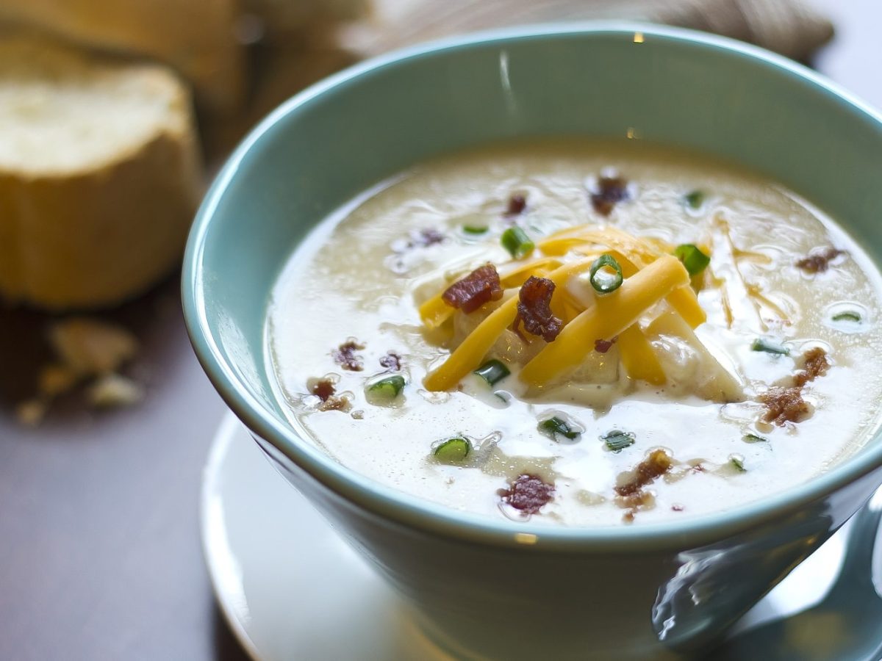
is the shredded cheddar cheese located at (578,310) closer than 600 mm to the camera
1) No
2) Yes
2
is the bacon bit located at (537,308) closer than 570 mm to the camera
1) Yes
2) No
1
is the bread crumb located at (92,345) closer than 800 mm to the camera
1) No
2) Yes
2
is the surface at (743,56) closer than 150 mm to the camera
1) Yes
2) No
2
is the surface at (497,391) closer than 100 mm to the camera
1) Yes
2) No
2
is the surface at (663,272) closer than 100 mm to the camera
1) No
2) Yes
1
